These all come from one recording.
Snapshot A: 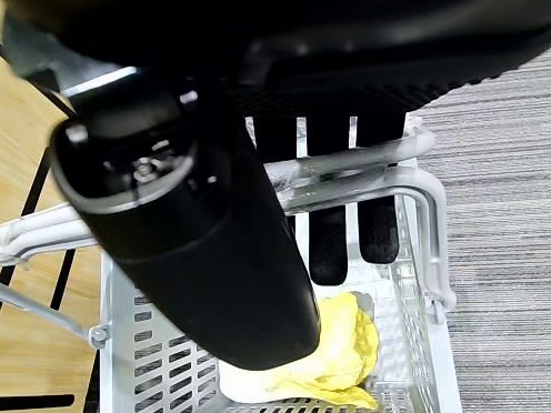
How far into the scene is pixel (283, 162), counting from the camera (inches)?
approx. 3.9 in
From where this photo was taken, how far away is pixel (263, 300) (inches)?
approx. 2.8 in
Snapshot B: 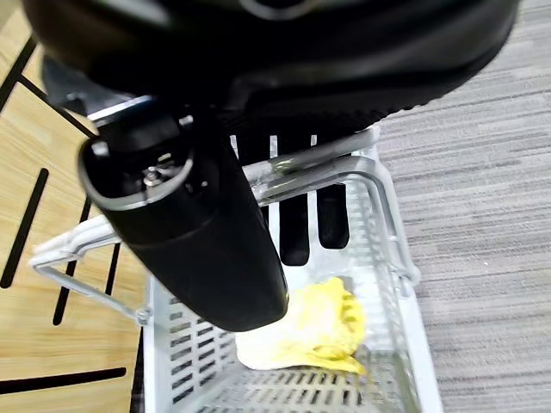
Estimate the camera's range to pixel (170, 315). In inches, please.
approx. 12.2 in
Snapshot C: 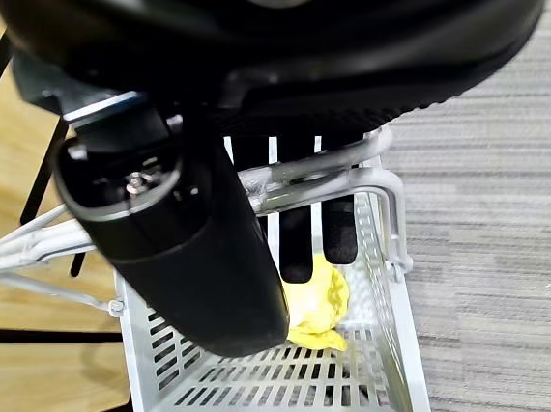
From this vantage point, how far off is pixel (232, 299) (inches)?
approx. 2.8 in
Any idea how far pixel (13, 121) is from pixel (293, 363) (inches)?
approx. 16.8 in
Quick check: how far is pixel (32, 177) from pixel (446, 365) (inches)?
approx. 27.4 in
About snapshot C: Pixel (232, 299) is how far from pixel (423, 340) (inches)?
approx. 22.9 in
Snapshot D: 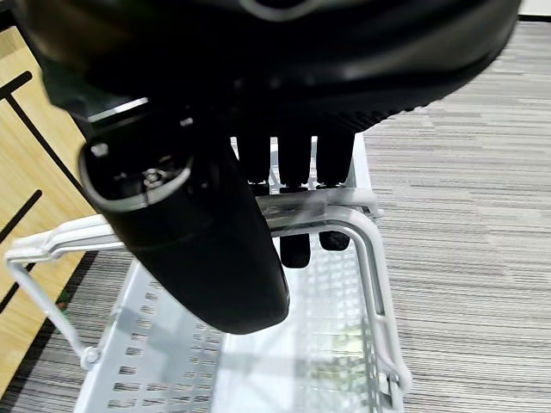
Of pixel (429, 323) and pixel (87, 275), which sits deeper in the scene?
pixel (87, 275)
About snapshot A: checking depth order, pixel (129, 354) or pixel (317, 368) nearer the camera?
pixel (129, 354)
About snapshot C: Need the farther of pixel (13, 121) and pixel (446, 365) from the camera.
pixel (446, 365)
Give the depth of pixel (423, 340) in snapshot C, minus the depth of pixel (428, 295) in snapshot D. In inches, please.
-5.0 in
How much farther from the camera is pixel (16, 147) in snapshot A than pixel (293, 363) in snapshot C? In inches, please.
6.8 in
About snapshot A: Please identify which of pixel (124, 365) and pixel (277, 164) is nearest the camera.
pixel (277, 164)
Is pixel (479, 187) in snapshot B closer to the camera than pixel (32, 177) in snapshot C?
no
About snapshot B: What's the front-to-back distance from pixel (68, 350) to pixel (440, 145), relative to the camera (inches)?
approx. 10.8 in
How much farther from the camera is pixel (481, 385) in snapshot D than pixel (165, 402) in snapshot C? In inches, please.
8.9 in
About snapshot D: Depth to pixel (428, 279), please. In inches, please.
approx. 26.6 in
